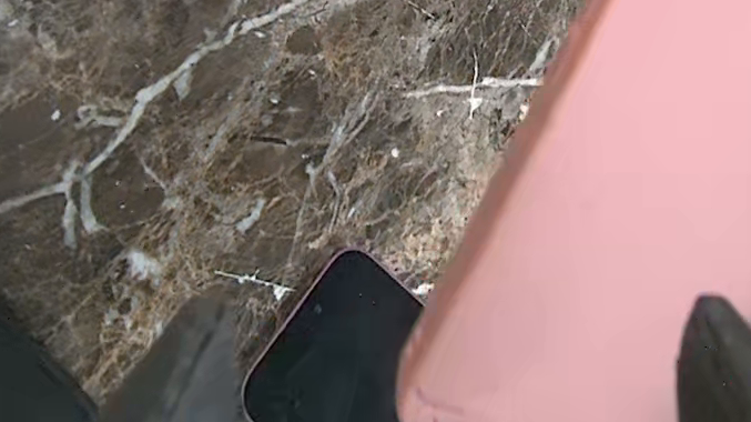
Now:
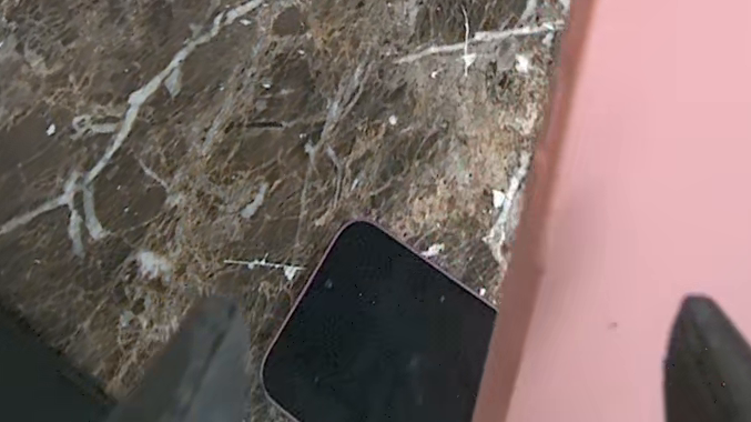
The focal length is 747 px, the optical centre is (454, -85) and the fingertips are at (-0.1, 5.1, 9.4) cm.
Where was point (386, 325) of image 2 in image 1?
[370, 357]
